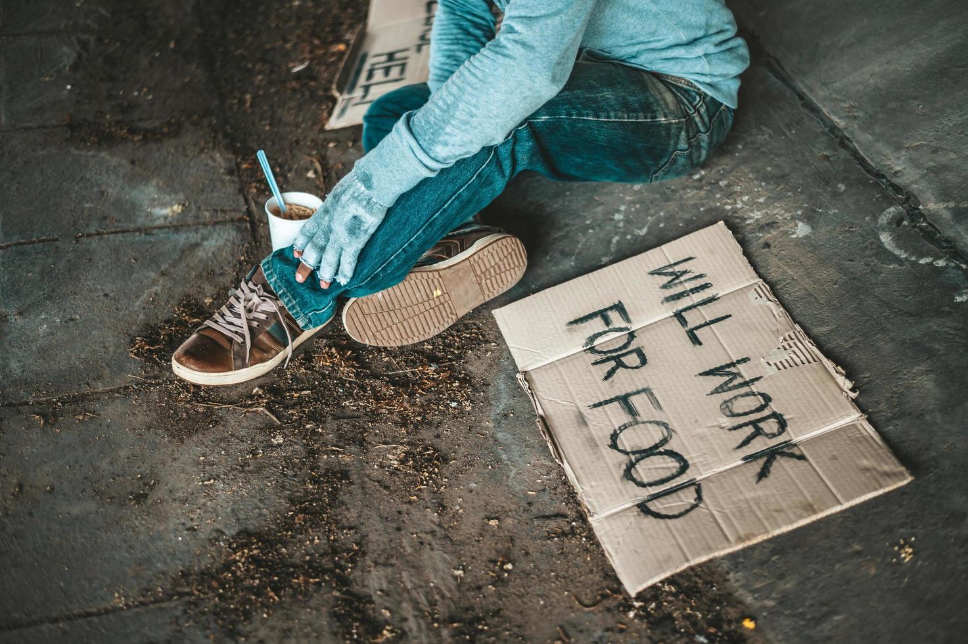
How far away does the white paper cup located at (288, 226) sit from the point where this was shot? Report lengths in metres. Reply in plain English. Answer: The camera is 1.33 metres from the white paper cup located at (288, 226).
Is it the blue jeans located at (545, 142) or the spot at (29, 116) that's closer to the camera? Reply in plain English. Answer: Pretty sure it's the blue jeans located at (545, 142).
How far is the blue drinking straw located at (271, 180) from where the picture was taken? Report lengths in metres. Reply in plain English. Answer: I'd estimate 1.30 metres.
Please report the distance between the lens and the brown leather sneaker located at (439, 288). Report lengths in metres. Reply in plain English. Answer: The depth is 1.32 metres.
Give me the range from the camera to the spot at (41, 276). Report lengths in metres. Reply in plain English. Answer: Looks like 1.49 metres.
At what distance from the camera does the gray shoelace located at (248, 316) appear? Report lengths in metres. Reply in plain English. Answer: The depth is 1.33 metres.
